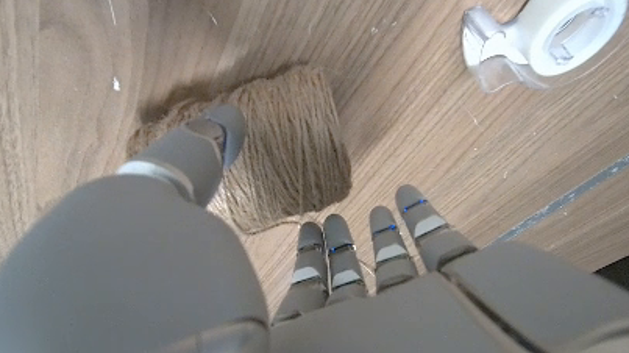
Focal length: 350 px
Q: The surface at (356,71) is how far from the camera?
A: ~20.8 cm
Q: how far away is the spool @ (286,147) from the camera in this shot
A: ~15.8 cm
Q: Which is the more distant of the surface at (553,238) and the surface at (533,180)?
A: the surface at (553,238)
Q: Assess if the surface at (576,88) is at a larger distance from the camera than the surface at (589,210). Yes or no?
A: no
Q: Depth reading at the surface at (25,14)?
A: ~15.2 cm
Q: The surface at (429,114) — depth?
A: ~24.4 cm
